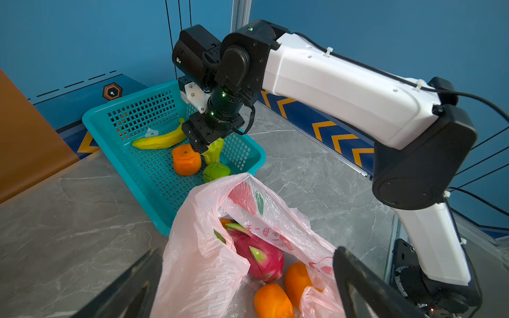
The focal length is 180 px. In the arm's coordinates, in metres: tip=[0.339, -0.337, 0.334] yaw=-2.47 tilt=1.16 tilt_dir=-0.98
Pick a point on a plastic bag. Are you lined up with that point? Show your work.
Plastic bag: at (204, 278)
Going straight down, the gripper lands at: (225, 287)
Gap right in the picture ~ -0.024 m
Gap up in the picture ~ 0.010 m
Picture right, in the arm's axes = (cos(yaw), sin(yaw)) = (cos(-2.47), sin(-2.47)) = (-0.783, -0.622)
Picture up, in the arm's axes = (-sin(yaw), cos(yaw)) = (0.622, -0.783)
Move = gap right * picture right + gap up * picture up = -0.024 * (-0.783, -0.622) + 0.010 * (0.622, -0.783) = (0.025, 0.007) m
Target = tip + move = (0.339, -0.337) + (0.025, 0.007) = (0.364, -0.330) m
Length of the move = sqrt(0.025**2 + 0.007**2) = 0.026 m
Lined up (within 0.02 m)? 0.026 >= 0.02, so no
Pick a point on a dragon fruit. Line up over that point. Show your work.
Dragon fruit: at (266, 256)
Going straight down, the gripper lands at: (225, 287)
Gap right in the picture ~ 0.075 m
Gap up in the picture ~ 0.050 m
Picture right, in the arm's axes = (cos(yaw), sin(yaw)) = (cos(-2.47), sin(-2.47)) = (-0.783, -0.622)
Picture up, in the arm's axes = (-sin(yaw), cos(yaw)) = (0.622, -0.783)
Move = gap right * picture right + gap up * picture up = 0.075 * (-0.783, -0.622) + 0.050 * (0.622, -0.783) = (-0.028, -0.086) m
Target = tip + move = (0.339, -0.337) + (-0.028, -0.086) = (0.311, -0.423) m
Length of the move = sqrt((-0.028)**2 + (-0.086)**2) = 0.090 m
Lined up to begin with (within 0.02 m)? 0.090 >= 0.02, so no
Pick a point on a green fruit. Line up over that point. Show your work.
Green fruit: at (216, 170)
Going straight down, the gripper lands at: (225, 287)
Gap right in the picture ~ -0.026 m
Gap up in the picture ~ 0.220 m
Picture right, in the arm's axes = (cos(yaw), sin(yaw)) = (cos(-2.47), sin(-2.47)) = (-0.783, -0.622)
Picture up, in the arm's axes = (-sin(yaw), cos(yaw)) = (0.622, -0.783)
Move = gap right * picture right + gap up * picture up = -0.026 * (-0.783, -0.622) + 0.220 * (0.622, -0.783) = (0.157, -0.156) m
Target = tip + move = (0.339, -0.337) + (0.157, -0.156) = (0.496, -0.493) m
Length of the move = sqrt(0.157**2 + (-0.156)**2) = 0.221 m
Lined up to begin with (within 0.02 m)? 0.221 >= 0.02, so no
